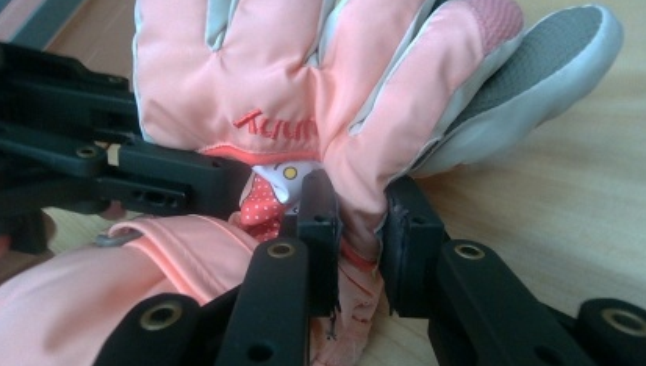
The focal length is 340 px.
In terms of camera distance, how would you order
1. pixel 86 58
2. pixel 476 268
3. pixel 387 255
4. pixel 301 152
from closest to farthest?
pixel 476 268
pixel 387 255
pixel 301 152
pixel 86 58

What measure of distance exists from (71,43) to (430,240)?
278mm

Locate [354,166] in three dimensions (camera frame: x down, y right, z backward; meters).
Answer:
(-0.004, 0.008, -0.092)

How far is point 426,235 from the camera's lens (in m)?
0.07

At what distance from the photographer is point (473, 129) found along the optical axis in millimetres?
86

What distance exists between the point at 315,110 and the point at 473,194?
74mm

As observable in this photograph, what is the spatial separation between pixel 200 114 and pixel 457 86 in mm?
71

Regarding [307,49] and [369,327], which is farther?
[369,327]

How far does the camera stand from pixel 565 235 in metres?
0.11

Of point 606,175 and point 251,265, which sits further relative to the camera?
point 606,175

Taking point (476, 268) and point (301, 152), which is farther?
point (301, 152)

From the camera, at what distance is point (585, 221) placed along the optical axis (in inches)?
4.45

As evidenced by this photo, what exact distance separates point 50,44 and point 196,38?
20.5 centimetres

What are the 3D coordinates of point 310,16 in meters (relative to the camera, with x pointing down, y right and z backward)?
(-0.043, -0.003, -0.088)

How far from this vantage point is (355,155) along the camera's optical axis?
0.299 feet

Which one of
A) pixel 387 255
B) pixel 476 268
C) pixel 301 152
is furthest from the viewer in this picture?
pixel 301 152

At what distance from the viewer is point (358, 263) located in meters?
0.10

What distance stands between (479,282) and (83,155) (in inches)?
4.60

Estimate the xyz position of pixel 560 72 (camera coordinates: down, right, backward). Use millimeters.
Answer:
(-24, 53, -75)

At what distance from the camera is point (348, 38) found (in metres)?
0.09

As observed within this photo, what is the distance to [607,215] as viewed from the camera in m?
0.11

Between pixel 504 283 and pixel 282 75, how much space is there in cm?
7.2

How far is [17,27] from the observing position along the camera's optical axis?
213 mm
